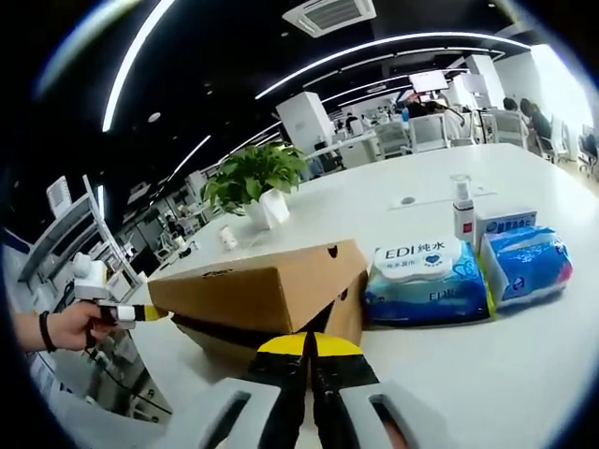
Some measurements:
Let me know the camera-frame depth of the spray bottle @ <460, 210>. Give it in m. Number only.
0.202
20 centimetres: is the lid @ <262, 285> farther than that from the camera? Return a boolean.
false
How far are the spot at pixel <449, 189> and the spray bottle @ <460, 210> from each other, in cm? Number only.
28.4
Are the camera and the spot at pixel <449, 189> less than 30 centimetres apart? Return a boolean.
false
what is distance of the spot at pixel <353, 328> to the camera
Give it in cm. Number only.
19.1
